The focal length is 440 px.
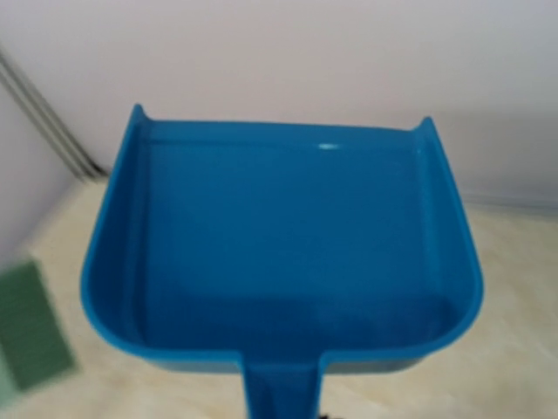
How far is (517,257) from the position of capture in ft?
1.250

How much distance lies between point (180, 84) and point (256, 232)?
0.435 m

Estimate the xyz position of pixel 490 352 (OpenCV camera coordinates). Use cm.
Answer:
(17.6, 11.6, 33.2)

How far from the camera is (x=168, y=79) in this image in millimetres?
548

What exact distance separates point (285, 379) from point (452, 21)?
0.329m

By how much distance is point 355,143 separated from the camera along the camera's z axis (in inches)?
6.82

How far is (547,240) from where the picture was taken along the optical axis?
14.95 inches

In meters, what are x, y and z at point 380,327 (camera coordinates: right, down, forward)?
(0.035, 0.039, 0.142)

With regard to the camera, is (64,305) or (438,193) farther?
(64,305)

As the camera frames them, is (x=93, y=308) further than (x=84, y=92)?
No

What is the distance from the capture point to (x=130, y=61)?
0.552m

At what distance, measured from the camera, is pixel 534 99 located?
0.345 meters

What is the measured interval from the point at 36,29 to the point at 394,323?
2.195 feet

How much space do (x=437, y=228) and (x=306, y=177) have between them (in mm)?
51

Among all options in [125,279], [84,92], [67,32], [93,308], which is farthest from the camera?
[84,92]

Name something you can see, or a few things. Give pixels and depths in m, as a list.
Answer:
- dustpan [279, 244]: 0.156 m

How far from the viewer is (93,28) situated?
53.4cm

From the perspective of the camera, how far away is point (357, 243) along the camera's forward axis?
156 millimetres
